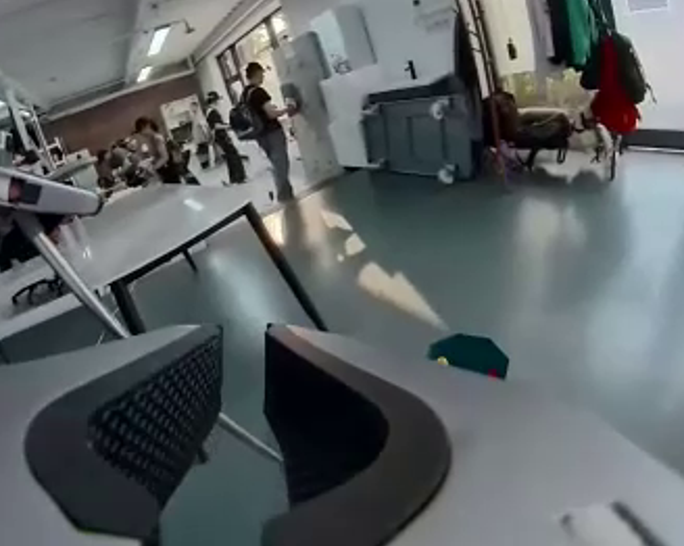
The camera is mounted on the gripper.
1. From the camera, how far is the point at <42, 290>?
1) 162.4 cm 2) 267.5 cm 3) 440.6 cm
2
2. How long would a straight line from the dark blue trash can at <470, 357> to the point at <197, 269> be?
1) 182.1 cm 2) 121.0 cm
1
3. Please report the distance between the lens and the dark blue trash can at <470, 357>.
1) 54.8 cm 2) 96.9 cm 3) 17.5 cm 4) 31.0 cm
2
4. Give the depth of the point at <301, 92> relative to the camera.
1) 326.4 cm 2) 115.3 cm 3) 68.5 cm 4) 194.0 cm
1
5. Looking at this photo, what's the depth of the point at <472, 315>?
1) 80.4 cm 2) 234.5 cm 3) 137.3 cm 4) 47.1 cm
3
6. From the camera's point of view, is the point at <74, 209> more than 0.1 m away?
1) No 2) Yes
2
